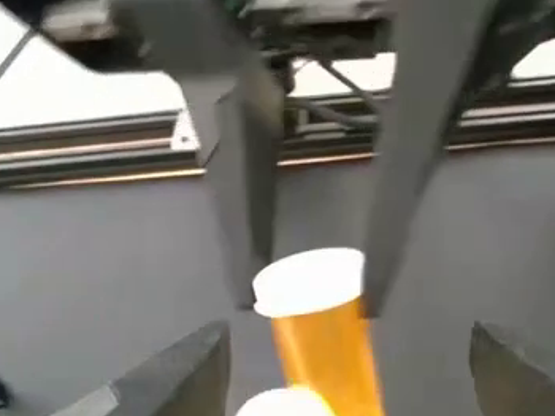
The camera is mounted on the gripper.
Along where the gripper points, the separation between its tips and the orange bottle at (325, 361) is 0.6 in.
